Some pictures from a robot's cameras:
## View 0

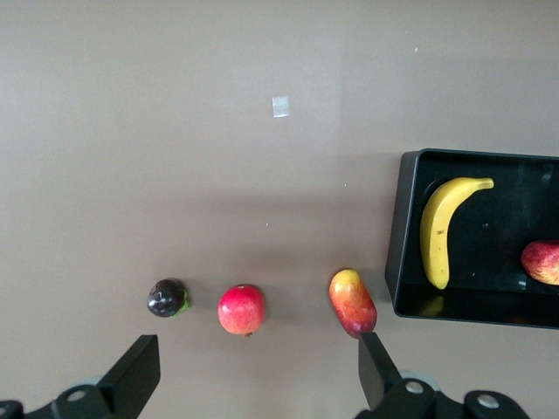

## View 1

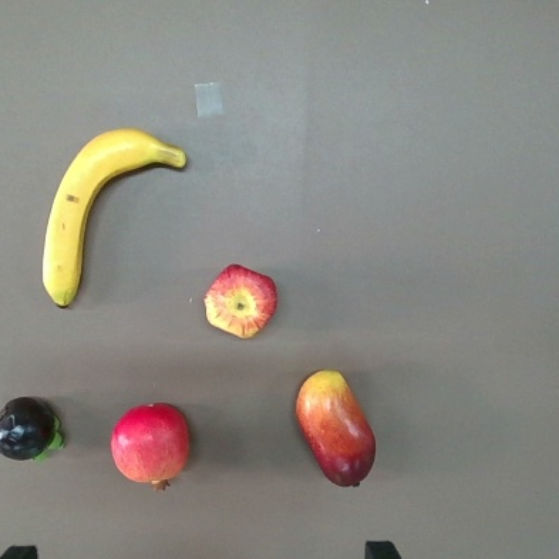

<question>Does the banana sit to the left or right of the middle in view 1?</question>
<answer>left</answer>
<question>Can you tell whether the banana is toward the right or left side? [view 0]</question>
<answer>right</answer>
